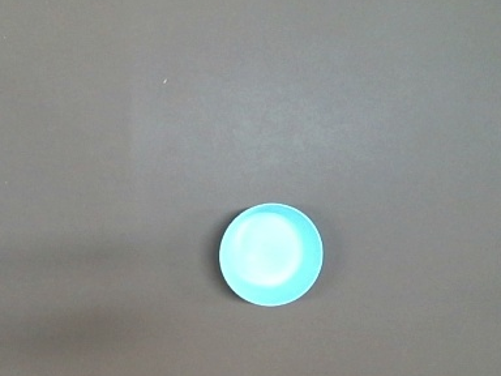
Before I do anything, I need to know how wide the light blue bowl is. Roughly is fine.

13 cm

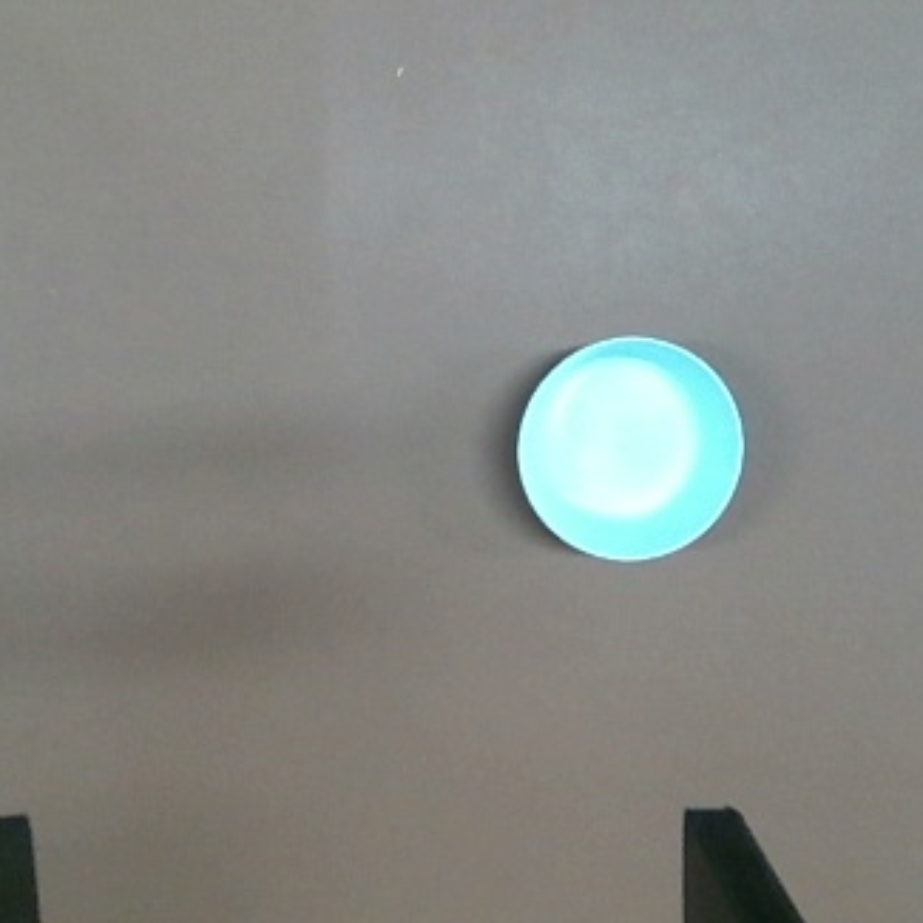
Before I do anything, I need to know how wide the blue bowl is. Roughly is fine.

13 cm

